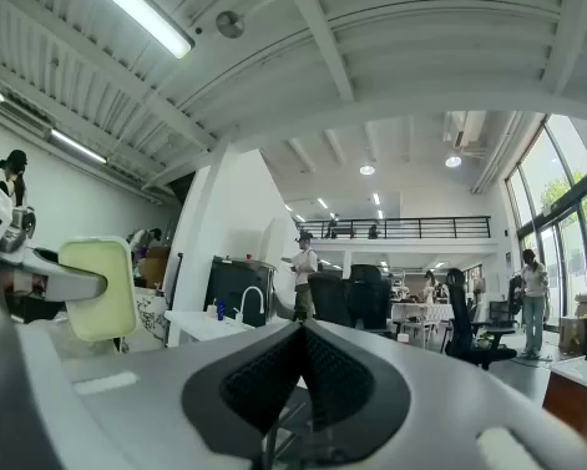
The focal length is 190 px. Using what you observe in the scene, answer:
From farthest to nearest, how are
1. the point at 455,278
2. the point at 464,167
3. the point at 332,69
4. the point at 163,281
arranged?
1. the point at 464,167
2. the point at 163,281
3. the point at 455,278
4. the point at 332,69

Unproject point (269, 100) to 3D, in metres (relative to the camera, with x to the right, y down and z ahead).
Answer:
(-0.244, -1.303, 1.573)

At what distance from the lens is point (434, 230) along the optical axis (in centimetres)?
512.2

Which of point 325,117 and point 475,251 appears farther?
point 475,251

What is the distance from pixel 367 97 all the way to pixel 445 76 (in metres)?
0.665

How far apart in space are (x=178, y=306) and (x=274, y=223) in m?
1.881

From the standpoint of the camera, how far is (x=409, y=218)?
17.948 feet

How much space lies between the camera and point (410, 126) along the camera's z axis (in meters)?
4.212

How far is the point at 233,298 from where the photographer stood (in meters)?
1.687

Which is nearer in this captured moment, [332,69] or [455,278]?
[332,69]

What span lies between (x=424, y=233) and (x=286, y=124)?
5.824 m

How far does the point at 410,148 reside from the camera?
4.940m

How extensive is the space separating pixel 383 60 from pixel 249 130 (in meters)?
1.444

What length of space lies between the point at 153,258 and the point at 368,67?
319.7cm

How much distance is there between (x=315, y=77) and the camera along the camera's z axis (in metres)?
1.269

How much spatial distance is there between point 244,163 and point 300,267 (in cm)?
215.5

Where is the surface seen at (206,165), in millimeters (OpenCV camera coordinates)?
(-1267, -996, 2482)

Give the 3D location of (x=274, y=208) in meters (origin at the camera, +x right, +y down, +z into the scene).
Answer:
(-0.437, -0.607, 4.307)

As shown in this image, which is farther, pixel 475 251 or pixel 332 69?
pixel 475 251

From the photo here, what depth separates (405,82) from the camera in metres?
1.055

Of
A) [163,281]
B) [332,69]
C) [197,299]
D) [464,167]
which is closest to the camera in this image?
[332,69]

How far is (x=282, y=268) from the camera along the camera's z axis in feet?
10.463

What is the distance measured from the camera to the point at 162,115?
5.350ft
